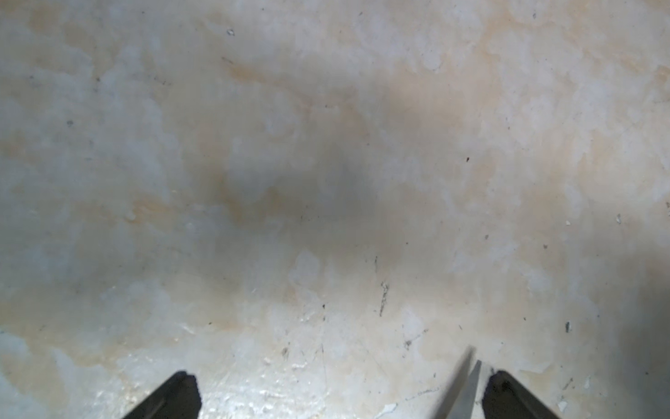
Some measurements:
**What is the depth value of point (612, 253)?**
19.7 centimeters

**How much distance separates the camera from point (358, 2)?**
16.2 centimeters

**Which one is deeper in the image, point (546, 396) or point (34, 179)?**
point (546, 396)

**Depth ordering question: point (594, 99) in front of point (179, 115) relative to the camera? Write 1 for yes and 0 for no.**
0

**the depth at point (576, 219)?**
19.1 centimeters

